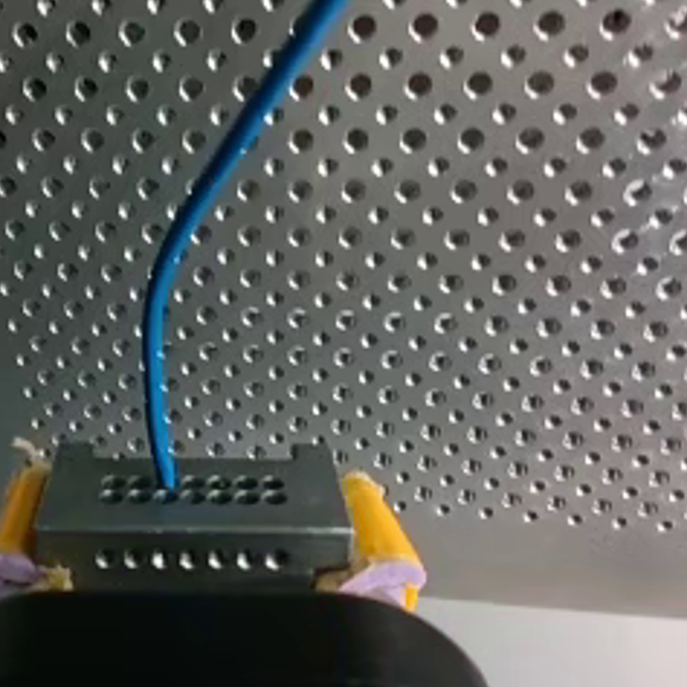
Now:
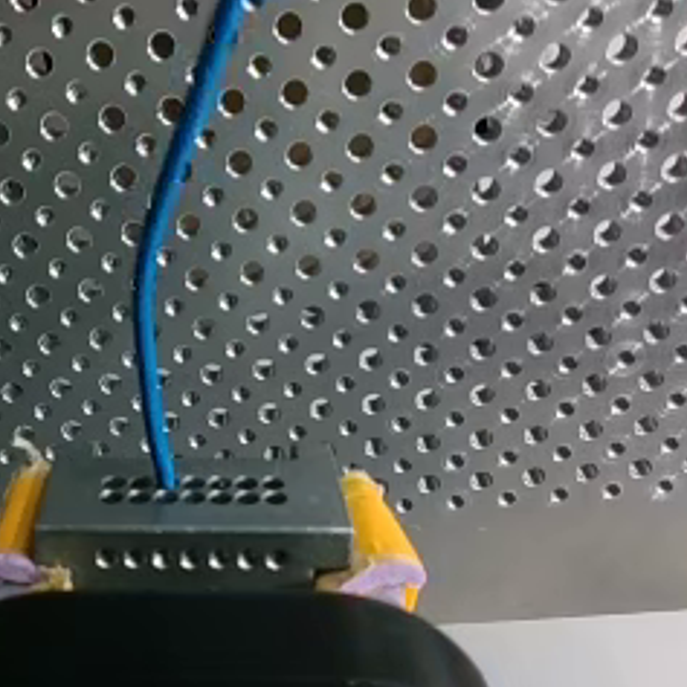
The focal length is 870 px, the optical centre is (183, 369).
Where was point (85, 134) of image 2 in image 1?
[272, 199]
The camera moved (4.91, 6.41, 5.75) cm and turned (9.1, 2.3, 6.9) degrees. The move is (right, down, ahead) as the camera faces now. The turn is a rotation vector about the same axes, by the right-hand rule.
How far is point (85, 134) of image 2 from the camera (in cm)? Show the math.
Match in image 1: (272, 199)
Lens distortion: small
With the camera's turn undone = (272, 199) rotated by (-9.1, -2.3, -6.9) degrees = (223, 332)
Shift in y = 332 - 134 = 198 px
Pixels from centre = 332 - 369 = -37 px
Depth = (focal length * move down - pixels from centre * move ahead) / shift = (870 * 6.41 - (-37) * 5.75) / 198 = (5576.7 - (-212.75)) / 198 = 5789.45 / 198 = 29.2 cm
